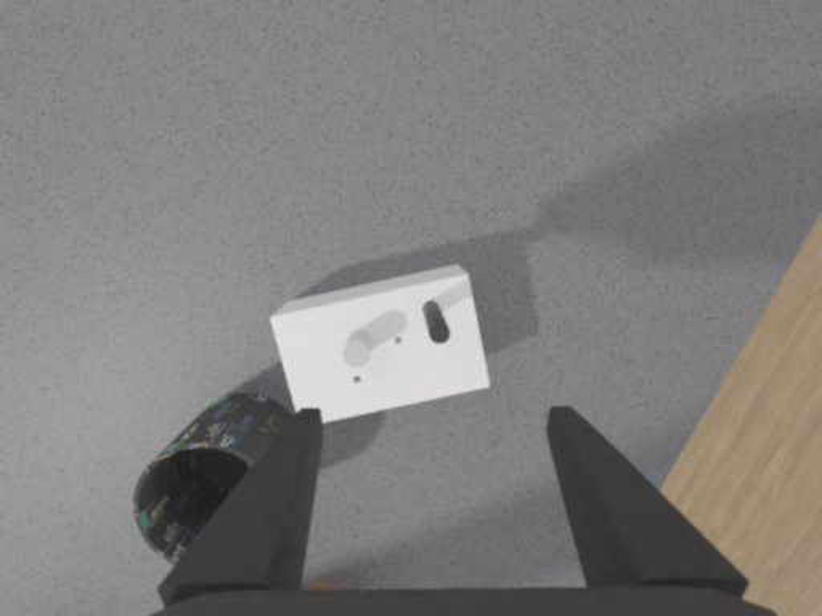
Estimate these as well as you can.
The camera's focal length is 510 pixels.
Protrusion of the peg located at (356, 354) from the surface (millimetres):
24
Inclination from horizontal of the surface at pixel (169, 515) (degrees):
90
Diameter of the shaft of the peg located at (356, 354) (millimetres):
13
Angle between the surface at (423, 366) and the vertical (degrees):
90
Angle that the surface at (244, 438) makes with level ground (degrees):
90
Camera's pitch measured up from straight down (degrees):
11
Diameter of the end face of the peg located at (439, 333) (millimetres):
9
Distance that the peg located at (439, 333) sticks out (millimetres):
54
